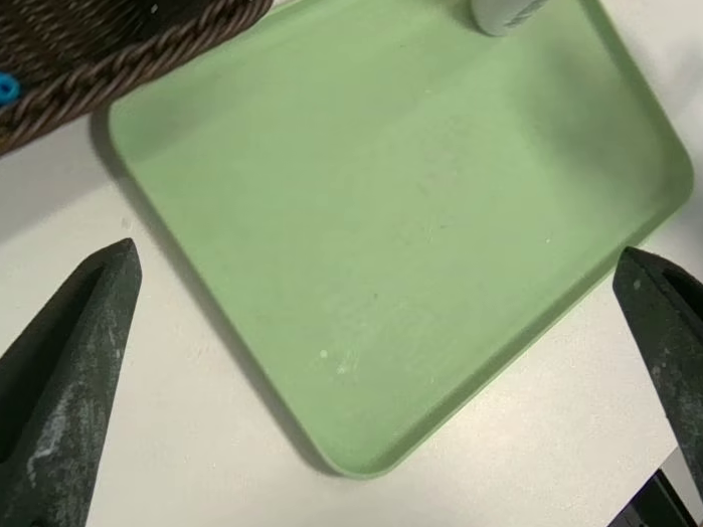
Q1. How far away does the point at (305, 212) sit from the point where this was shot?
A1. Roughly 15.7 inches.

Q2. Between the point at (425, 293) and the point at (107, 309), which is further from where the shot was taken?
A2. The point at (425, 293) is further away.

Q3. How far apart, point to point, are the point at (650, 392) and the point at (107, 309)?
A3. Just about 18.4 inches.

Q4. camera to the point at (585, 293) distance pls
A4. The depth is 18.4 inches.

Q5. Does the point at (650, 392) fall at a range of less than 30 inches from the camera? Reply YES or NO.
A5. YES.

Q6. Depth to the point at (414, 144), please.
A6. Its depth is about 17.3 inches.

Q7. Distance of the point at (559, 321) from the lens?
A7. I'd estimate 18.0 inches.

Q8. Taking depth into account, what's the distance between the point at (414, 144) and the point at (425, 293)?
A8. It comes to 4.0 inches.

